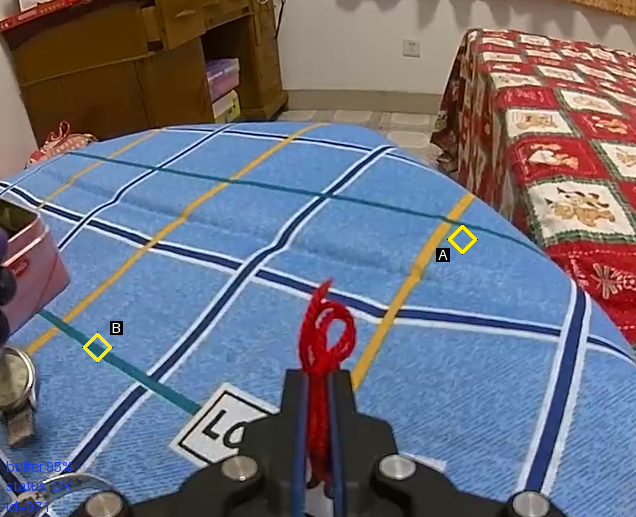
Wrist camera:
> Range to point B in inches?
~7.8in
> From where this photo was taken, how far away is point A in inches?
~8.7in
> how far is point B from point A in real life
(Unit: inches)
~7.7in
